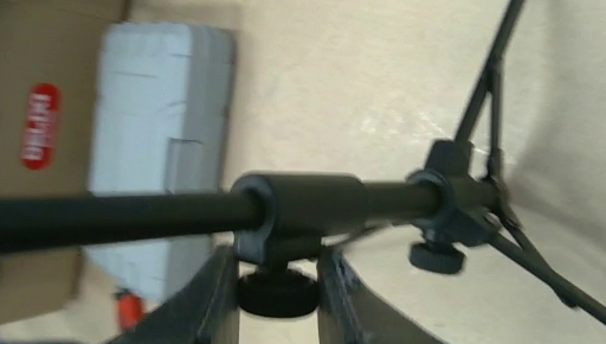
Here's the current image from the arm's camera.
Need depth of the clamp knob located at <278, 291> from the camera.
12.6 centimeters
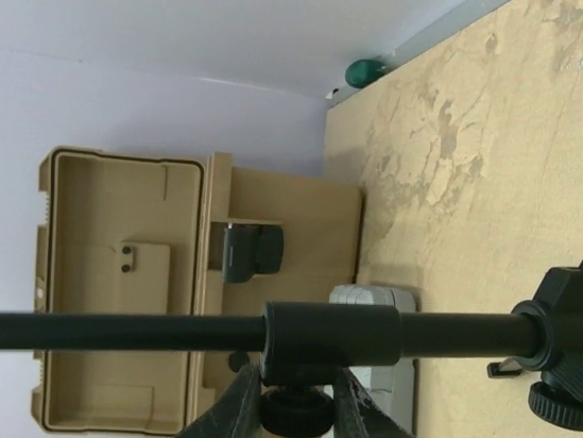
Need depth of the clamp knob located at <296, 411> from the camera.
10.0 centimeters
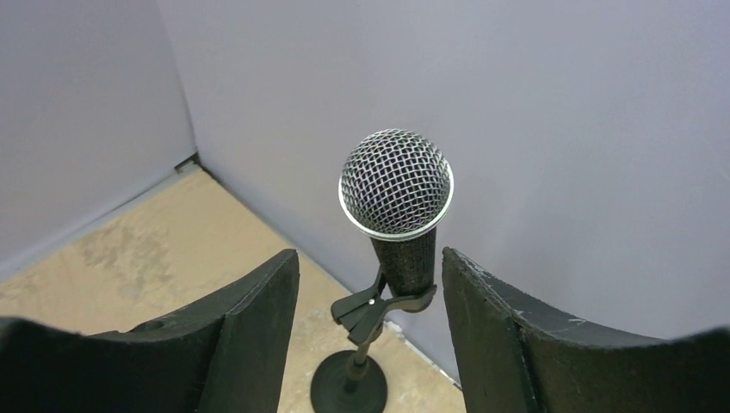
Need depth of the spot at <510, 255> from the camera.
38.8 centimeters
